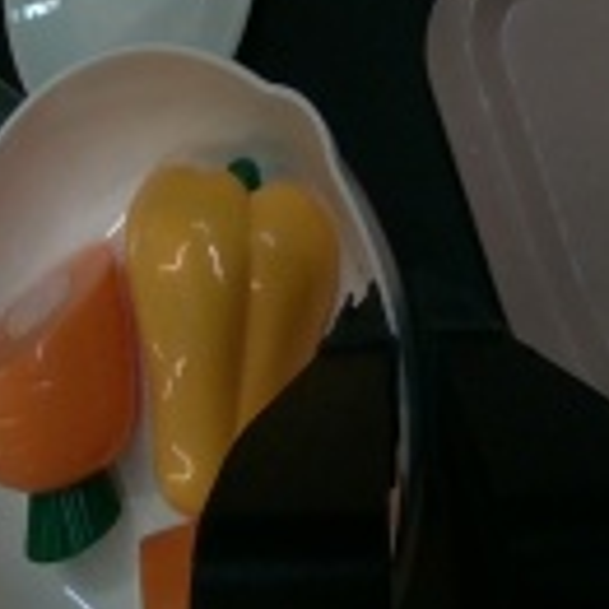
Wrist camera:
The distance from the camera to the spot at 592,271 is 169 millimetres.
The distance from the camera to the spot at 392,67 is 191 millimetres.
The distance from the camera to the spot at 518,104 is 175 millimetres.
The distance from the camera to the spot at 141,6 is 222 millimetres.
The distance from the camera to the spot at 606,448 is 79 millimetres.
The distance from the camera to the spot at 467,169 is 172 millimetres.
